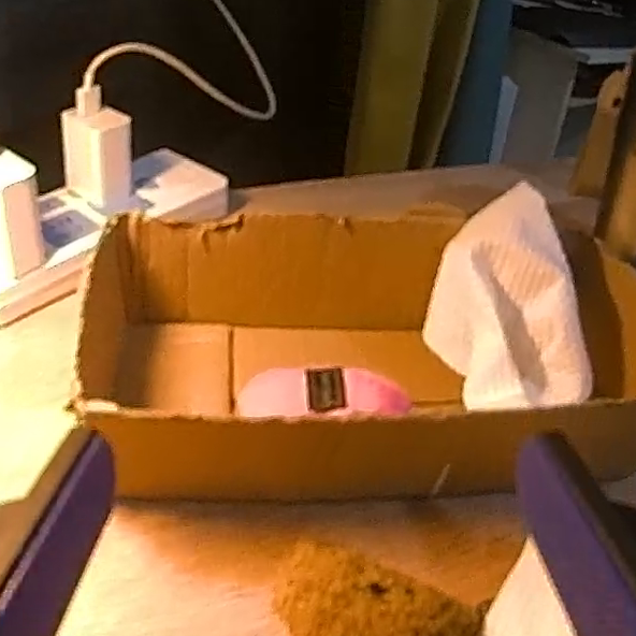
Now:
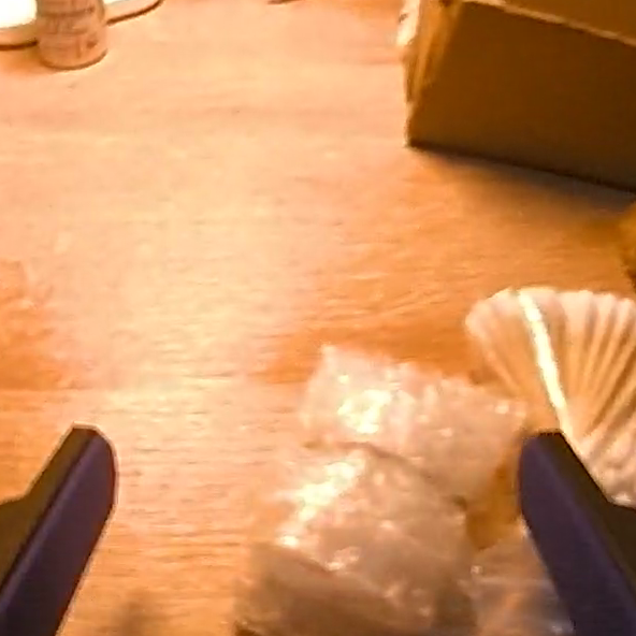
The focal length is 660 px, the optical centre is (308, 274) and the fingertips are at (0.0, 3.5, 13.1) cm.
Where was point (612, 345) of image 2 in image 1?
out of view
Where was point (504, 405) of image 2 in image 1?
out of view
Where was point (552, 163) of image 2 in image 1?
[235, 496]
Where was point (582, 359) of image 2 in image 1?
out of view
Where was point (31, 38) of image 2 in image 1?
out of view
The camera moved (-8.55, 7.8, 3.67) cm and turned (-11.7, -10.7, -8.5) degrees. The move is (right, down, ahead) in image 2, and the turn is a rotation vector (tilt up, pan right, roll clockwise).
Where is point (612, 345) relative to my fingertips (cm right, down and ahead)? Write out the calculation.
In image 1: out of view, so can't triangulate
Estimated depth ~ 15.1 cm
Right of the camera ~ 7.6 cm
Down from the camera ~ 1.8 cm
From the fingertips = (right, down, depth) - fingertips = (7.6, 1.8, 15.1) - (0.0, 3.5, 13.1) = (7.6, -1.7, 2.0) cm
Is that point where the fingertips would close? no
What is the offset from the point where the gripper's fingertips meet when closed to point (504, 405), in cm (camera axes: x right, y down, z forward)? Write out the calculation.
In image 1: out of view, so can't triangulate
Estimated depth ~ 14.0 cm
Right of the camera ~ 4.3 cm
Down from the camera ~ 2.9 cm
From the fingertips = (right, down, depth) - fingertips = (4.3, 2.9, 14.0) - (0.0, 3.5, 13.1) = (4.3, -0.6, 0.9) cm
Is that point where the fingertips would close? maybe
